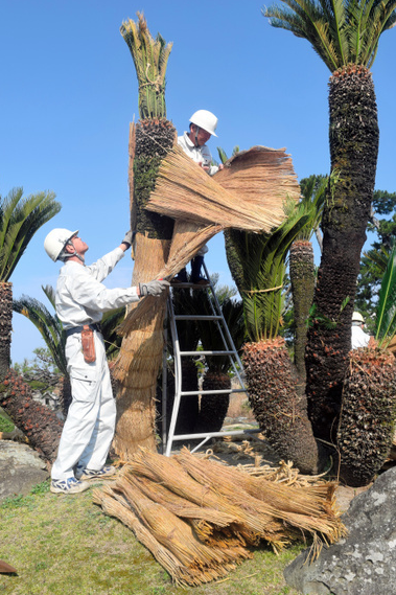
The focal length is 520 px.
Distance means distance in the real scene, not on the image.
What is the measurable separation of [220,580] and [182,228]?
10.1ft

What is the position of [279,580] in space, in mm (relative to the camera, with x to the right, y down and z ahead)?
(526, 1826, 3307)

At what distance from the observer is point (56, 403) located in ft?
38.0

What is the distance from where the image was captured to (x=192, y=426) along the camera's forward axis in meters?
6.53

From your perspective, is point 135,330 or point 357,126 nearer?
point 357,126

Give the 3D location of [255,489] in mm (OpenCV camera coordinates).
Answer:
(401, 1341, 3585)

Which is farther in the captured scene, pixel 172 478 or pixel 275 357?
pixel 275 357

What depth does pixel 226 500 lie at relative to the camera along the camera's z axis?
348cm

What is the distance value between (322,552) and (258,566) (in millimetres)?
455

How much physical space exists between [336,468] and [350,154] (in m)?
2.74

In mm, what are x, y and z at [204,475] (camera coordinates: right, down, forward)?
(46, 1293, 3741)

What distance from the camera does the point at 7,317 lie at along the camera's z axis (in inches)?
220

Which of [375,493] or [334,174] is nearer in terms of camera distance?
[375,493]

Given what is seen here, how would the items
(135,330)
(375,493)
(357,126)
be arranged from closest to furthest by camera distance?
(375,493) < (357,126) < (135,330)

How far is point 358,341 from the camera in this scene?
7203mm

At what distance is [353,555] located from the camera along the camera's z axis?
10.6 ft

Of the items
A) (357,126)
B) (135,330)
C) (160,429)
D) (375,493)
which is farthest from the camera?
(160,429)

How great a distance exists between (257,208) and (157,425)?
3277 millimetres

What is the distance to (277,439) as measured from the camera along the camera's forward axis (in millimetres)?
4491

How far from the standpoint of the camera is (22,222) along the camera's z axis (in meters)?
5.71

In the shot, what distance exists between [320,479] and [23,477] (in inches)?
110

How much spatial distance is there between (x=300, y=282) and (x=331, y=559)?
15.2 ft

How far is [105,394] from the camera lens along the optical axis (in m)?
5.03
